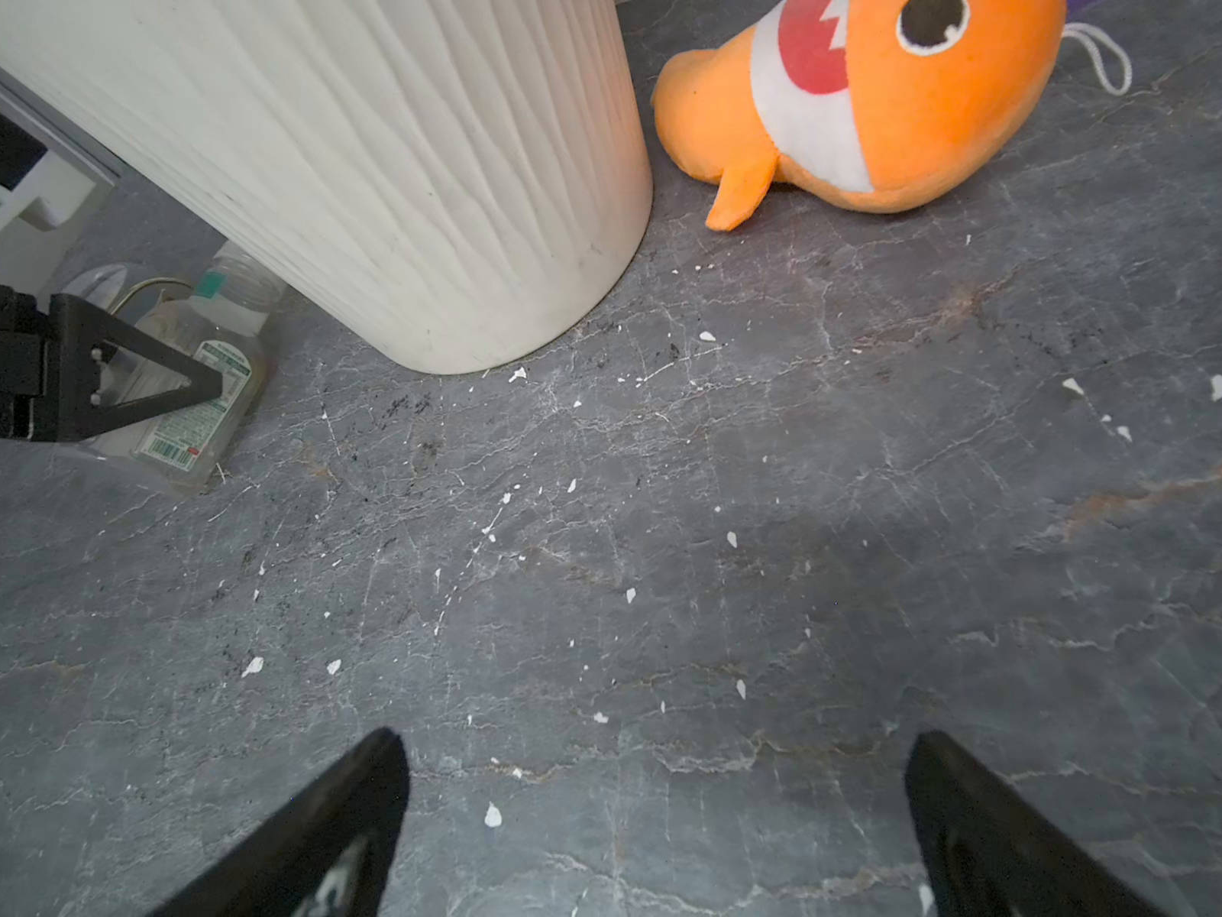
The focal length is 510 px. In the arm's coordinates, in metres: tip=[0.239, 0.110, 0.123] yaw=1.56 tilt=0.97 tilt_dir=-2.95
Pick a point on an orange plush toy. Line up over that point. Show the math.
Orange plush toy: pixel (862, 100)
Where the gripper would land: (737, 747)
Gap right in the picture ≈ 0.078 m
Gap up in the picture ≈ 0.215 m
Picture right, in the arm's axes = (cos(yaw), sin(yaw)) = (cos(1.56), sin(1.56)) = (0.011, 1.000)
Picture up, in the arm's axes = (-sin(yaw), cos(yaw)) = (-1.000, 0.011)
Move = gap right × picture right + gap up × picture up = 0.078 × (0.011, 1.000) + 0.215 × (-1.000, 0.011) = (-0.214, 0.080) m
Target = tip + move = (0.239, 0.110) + (-0.214, 0.080) = (0.025, 0.190) m
Distance to move = √((-0.214)² + 0.080²) = 0.228 m
Lined up before moving (within 0.02 m)? 0.228 ≥ 0.02, so no
